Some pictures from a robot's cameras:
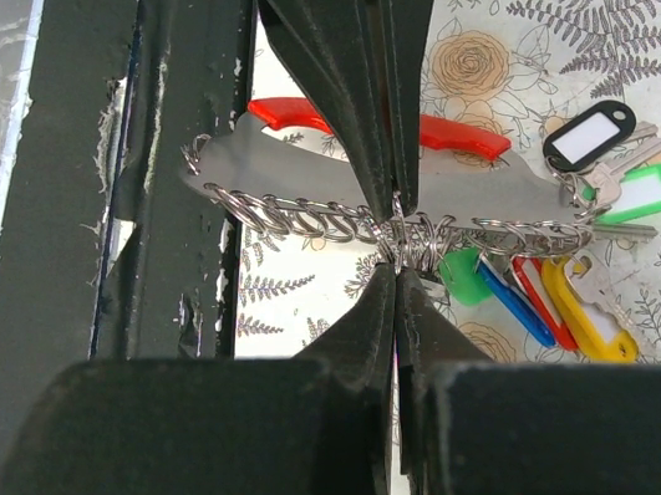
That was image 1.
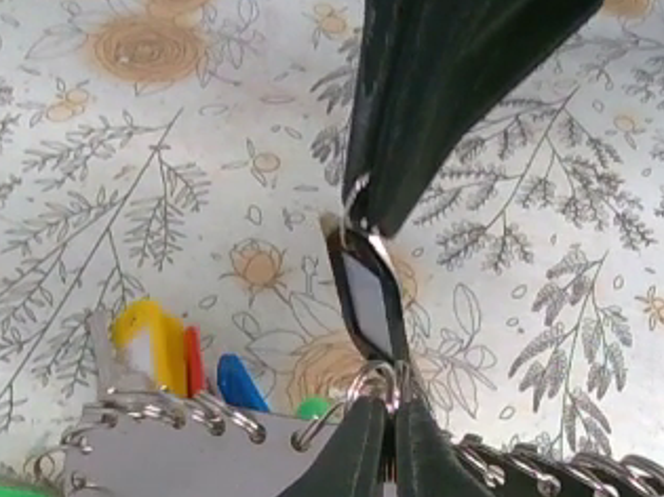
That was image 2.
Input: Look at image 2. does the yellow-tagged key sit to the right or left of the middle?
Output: Left.
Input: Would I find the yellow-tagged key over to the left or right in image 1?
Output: Right.
